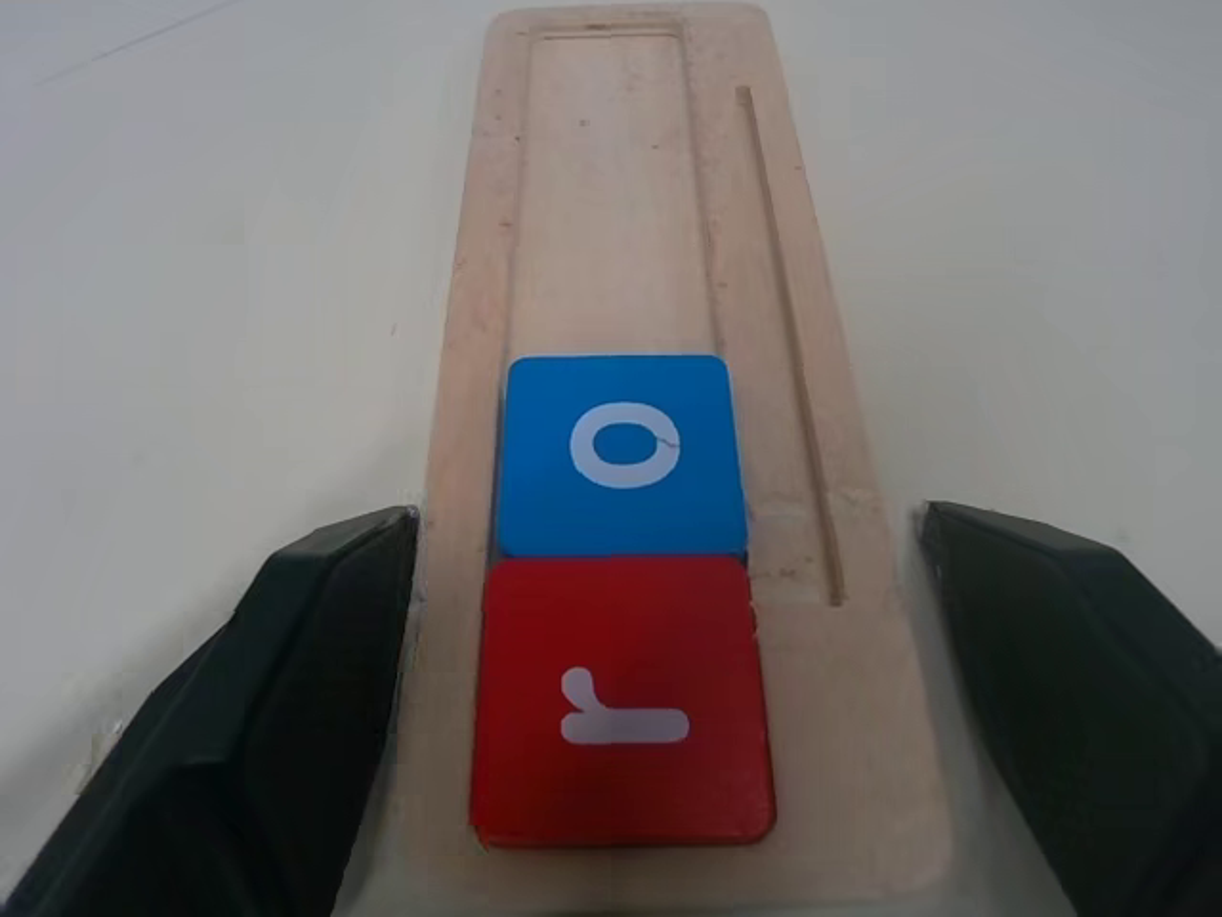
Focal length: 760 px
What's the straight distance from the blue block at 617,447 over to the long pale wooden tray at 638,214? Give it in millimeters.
My estimate is 58 mm.
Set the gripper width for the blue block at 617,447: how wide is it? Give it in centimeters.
Looks like 3.1 cm.
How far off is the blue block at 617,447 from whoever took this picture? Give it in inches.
Close to 3.9 in.
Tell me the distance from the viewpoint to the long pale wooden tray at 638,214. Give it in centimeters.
It's 13.7 cm away.
